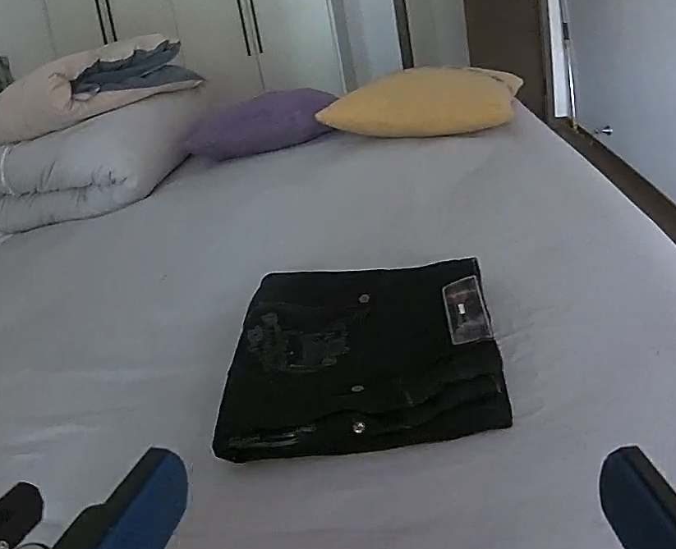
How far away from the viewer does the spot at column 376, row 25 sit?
around 2.808 m
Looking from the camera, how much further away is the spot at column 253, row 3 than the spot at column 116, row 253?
around 1.488 m
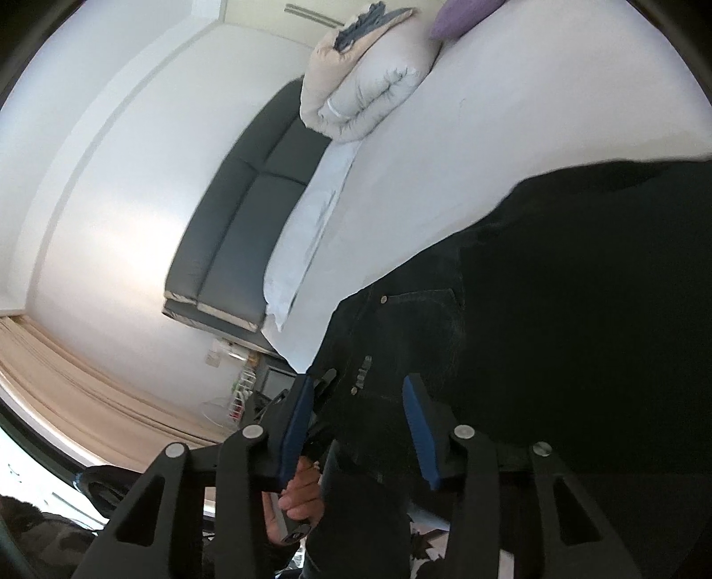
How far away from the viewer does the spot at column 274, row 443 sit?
around 0.076 m
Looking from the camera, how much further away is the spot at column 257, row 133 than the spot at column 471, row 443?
around 1.353 m
